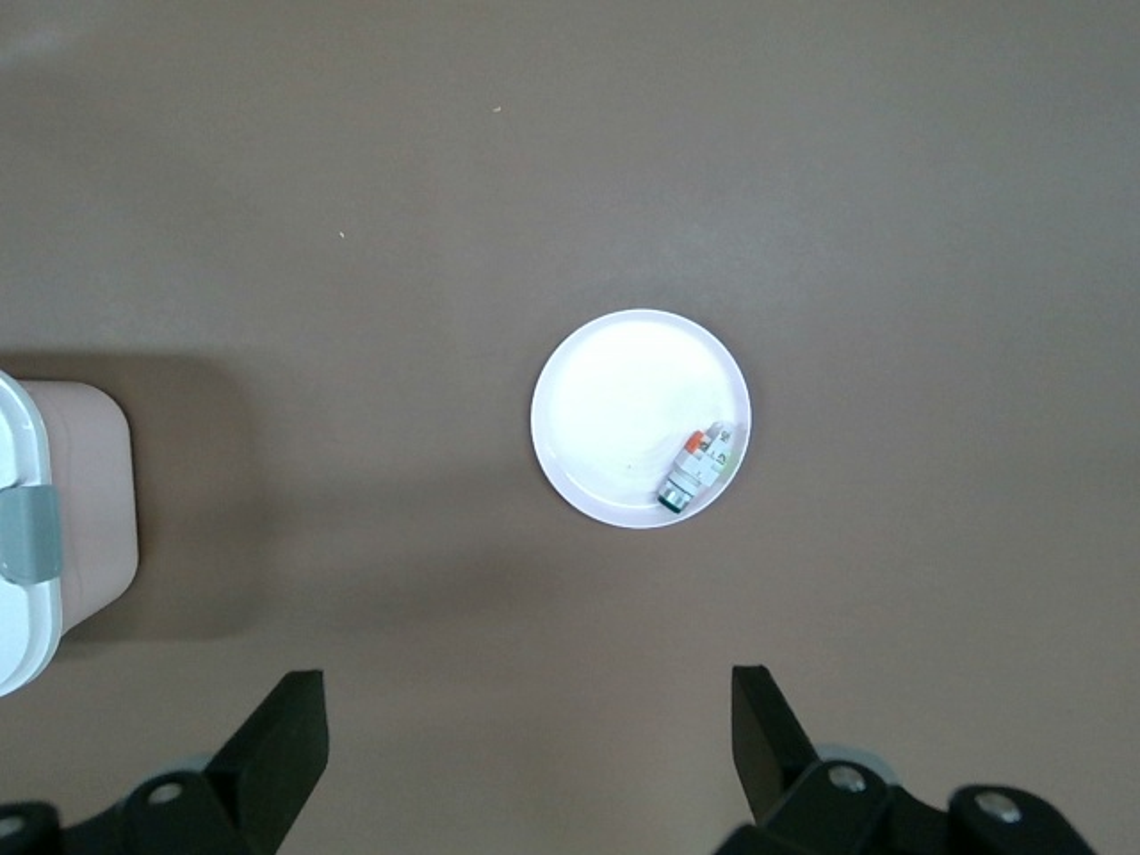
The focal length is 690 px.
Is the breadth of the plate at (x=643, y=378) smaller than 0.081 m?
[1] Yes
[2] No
2
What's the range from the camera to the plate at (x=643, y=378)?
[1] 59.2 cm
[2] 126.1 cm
1
